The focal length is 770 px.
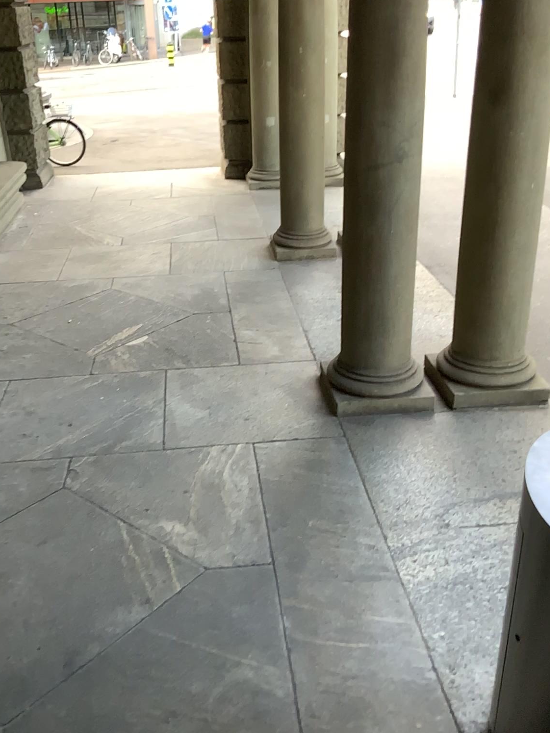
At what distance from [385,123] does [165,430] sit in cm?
204

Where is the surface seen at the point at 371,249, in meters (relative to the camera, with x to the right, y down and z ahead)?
(0.52, -0.63, 4.13)

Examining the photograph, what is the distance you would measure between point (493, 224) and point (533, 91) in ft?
2.31

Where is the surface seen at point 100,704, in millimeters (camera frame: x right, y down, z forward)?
(-597, 1154, 2662)

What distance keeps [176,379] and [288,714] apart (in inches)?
103

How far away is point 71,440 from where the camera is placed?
14.0 feet

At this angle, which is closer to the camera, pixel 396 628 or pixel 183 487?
pixel 396 628

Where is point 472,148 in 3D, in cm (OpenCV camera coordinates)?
(104, -115, 403)

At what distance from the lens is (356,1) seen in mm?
3721

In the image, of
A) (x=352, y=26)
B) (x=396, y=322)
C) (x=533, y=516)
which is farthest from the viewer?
(x=396, y=322)

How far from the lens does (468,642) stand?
290 centimetres

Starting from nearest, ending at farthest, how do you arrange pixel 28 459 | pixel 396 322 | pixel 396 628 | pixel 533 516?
1. pixel 533 516
2. pixel 396 628
3. pixel 28 459
4. pixel 396 322

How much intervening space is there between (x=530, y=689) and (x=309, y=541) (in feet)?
4.35

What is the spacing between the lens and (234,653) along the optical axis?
287 centimetres

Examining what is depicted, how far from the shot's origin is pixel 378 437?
13.9 feet

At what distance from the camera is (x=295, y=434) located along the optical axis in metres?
4.30

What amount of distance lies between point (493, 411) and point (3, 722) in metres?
3.05

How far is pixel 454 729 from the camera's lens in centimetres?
257

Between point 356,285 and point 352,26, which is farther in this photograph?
point 356,285

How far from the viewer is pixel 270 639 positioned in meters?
2.93

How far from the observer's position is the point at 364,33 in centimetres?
374

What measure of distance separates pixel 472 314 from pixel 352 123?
1.29 metres

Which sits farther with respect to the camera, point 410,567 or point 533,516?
point 410,567
